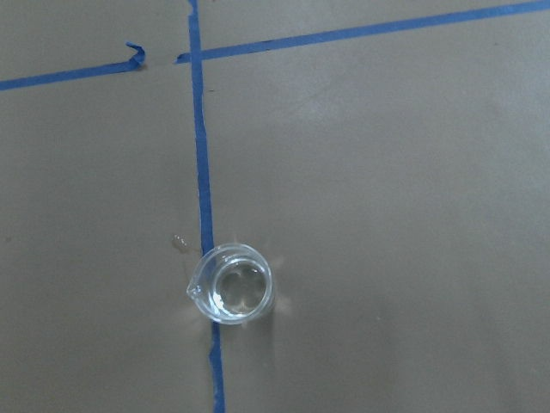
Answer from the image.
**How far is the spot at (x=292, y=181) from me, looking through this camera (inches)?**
12.8 in.

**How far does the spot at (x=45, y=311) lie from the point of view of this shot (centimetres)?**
31.3 cm.

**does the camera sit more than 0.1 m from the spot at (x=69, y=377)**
Yes.

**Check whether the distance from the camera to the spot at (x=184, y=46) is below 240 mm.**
No.

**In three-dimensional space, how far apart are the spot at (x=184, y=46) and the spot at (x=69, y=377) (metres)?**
0.293 m.

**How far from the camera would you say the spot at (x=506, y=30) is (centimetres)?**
34.7 cm.

